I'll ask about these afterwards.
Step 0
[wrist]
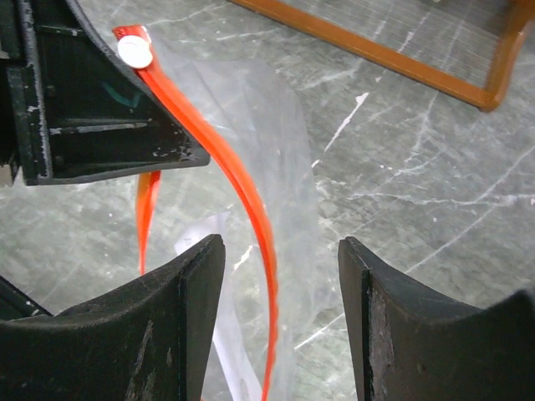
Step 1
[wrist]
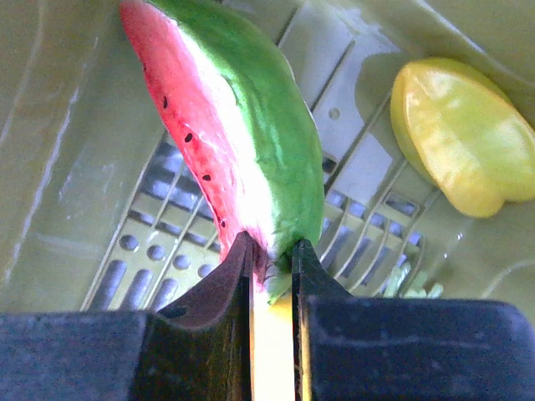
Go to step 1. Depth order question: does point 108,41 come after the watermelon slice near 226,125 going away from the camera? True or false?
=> true
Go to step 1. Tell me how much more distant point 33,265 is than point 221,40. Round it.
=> It's 9 cm deeper.
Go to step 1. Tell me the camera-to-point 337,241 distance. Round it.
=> Somewhere near 23 cm.
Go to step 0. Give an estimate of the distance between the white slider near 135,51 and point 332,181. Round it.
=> That's roughly 31 cm.
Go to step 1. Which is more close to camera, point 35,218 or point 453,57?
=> It looks like point 453,57 is nearer.
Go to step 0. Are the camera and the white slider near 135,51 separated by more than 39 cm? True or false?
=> false
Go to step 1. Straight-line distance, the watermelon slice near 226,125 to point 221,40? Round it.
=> It's about 3 cm.
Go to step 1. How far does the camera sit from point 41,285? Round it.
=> It's roughly 21 cm from the lens.
